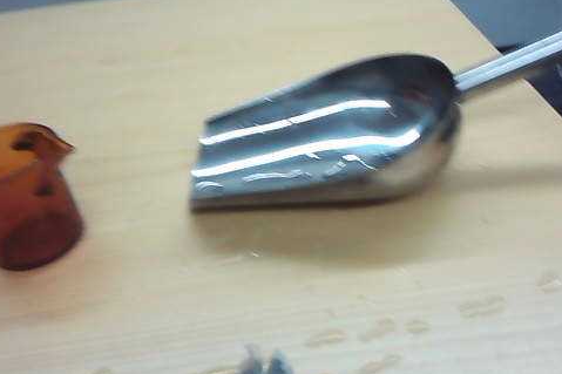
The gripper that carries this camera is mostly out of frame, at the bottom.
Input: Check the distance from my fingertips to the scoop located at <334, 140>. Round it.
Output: Approx. 25 cm.
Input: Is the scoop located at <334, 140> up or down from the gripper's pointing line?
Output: Down.
